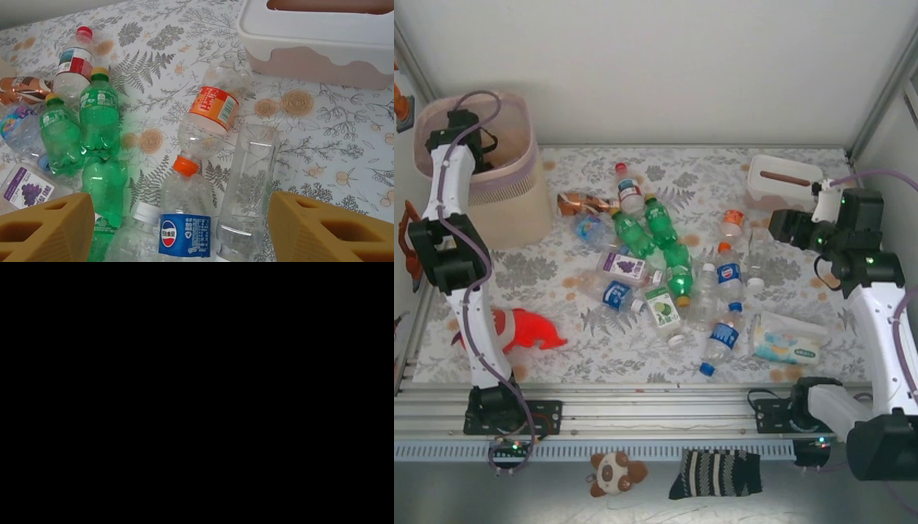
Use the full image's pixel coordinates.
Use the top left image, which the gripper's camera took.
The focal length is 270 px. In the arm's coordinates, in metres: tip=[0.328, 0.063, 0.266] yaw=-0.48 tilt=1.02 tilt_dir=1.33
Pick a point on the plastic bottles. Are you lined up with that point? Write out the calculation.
Plastic bottles: at (99, 119)
Spot straight below the gripper: (257, 238)
Offset right in the image ≈ -0.210 m
Offset up in the image ≈ 0.169 m
Image right, in the arm's axes = (cos(yaw), sin(yaw)) = (cos(-0.48), sin(-0.48)) = (0.887, -0.462)
Image up, in the arm's axes = (-sin(yaw), cos(yaw)) = (0.462, 0.887)
Move = offset right × image right + offset up × image up = -0.210 × (0.887, -0.462) + 0.169 × (0.462, 0.887) = (-0.108, 0.247) m
Target = tip + move = (0.328, 0.063) + (-0.108, 0.247) = (0.220, 0.310) m
Length of the move = √((-0.108)² + 0.247²) = 0.270 m
Lined up (within 0.02 m)? 0.270 ≥ 0.02, so no
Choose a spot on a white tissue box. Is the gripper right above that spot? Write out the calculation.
White tissue box: at (320, 23)
Spot straight below the gripper: (257, 238)
Offset right in the image ≈ 0.107 m
Offset up in the image ≈ 0.210 m
Image right, in the arm's axes = (cos(yaw), sin(yaw)) = (cos(-0.48), sin(-0.48)) = (0.887, -0.462)
Image up, in the arm's axes = (-sin(yaw), cos(yaw)) = (0.462, 0.887)
Move = offset right × image right + offset up × image up = 0.107 × (0.887, -0.462) + 0.210 × (0.462, 0.887) = (0.192, 0.137) m
Target = tip + move = (0.328, 0.063) + (0.192, 0.137) = (0.520, 0.200) m
Length of the move = √(0.192² + 0.137²) = 0.236 m
Lined up (within 0.02 m)? 0.236 ≥ 0.02, so no
